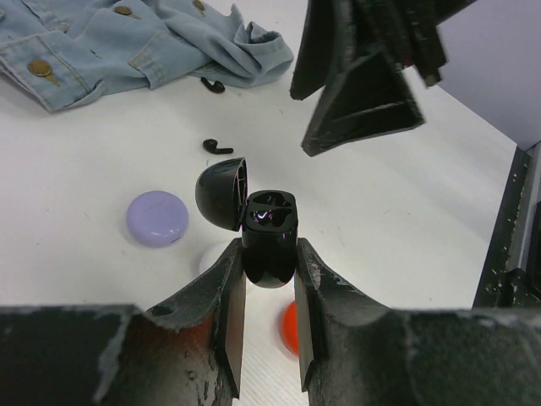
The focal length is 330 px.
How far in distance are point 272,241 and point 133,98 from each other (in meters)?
0.31

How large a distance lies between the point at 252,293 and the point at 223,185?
0.593 feet

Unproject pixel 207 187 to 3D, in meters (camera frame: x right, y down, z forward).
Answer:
(-0.024, -0.005, 0.115)

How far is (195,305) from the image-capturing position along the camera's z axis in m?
0.08

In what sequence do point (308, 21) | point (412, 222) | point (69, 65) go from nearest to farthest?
1. point (308, 21)
2. point (69, 65)
3. point (412, 222)

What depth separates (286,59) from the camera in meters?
0.42

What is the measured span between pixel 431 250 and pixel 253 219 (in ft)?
1.06

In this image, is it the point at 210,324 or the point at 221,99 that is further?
the point at 221,99

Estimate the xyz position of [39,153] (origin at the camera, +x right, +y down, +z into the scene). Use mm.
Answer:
(-203, -42, 280)

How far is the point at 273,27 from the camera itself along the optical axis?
0.54 meters

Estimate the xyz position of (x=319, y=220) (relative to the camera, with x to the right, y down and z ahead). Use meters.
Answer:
(0.045, 0.019, 0.343)

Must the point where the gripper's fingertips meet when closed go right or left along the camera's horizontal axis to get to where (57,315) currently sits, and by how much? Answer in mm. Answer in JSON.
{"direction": "left", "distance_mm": 20}

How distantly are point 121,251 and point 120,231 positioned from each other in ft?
0.06

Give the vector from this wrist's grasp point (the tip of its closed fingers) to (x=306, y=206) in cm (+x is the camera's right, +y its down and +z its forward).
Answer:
(3.5, -1.4, 19.8)

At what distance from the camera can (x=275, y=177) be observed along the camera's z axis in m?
0.36

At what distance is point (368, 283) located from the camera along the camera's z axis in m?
0.32

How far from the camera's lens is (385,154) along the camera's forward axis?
44.8 centimetres

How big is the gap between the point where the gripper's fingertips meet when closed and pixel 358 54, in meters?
0.10

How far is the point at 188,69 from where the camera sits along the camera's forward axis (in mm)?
387

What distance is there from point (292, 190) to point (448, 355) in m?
0.32

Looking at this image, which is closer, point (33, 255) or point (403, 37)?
point (403, 37)

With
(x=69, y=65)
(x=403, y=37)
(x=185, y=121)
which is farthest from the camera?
(x=185, y=121)

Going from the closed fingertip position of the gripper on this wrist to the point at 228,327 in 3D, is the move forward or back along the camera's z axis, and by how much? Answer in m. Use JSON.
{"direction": "back", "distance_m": 0.068}

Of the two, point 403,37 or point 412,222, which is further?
point 412,222

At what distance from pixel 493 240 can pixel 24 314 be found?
50.4 centimetres

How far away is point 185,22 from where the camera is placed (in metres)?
0.39

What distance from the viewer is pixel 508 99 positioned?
633mm
